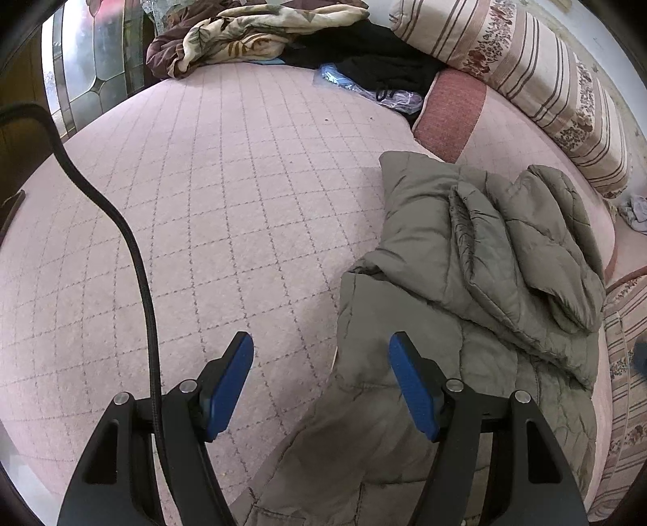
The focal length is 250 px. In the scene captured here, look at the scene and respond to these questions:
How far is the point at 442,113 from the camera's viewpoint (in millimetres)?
400

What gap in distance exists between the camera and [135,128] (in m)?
0.239

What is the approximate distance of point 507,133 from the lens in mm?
354

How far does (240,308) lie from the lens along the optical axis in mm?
171

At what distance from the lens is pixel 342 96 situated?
0.394 m

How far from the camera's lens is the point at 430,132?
433 mm

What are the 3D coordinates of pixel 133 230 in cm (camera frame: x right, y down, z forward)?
(-17.0, -3.7, 17.3)

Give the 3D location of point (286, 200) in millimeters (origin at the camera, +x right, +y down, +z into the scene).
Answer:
(-35, -69, 235)

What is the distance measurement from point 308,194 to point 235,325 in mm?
151

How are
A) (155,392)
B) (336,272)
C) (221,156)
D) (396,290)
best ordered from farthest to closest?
(221,156), (336,272), (396,290), (155,392)

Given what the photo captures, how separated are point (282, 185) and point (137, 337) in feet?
0.642

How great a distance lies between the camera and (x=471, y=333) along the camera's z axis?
171mm

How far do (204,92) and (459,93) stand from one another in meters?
0.503

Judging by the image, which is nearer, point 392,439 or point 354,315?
point 392,439

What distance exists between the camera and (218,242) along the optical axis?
0.192 meters

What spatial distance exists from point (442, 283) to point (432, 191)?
0.323 ft
